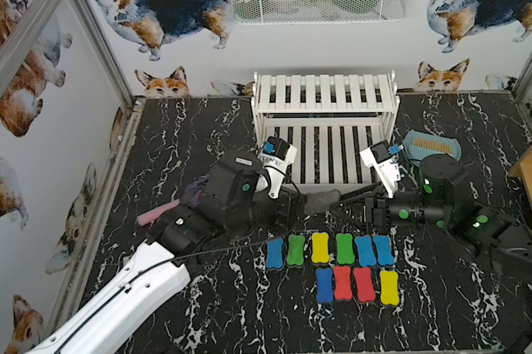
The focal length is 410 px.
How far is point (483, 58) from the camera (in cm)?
119.8
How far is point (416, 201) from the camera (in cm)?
66.5
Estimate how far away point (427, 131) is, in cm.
116.1
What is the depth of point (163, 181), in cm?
105.6
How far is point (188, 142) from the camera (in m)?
1.144
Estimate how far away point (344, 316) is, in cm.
84.3
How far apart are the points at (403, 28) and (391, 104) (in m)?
0.370
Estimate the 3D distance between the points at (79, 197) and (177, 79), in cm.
42.0
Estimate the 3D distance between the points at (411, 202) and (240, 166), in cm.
28.9
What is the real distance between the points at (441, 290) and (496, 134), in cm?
49.1
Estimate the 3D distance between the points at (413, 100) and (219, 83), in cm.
58.5
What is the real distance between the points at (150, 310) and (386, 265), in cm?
55.5
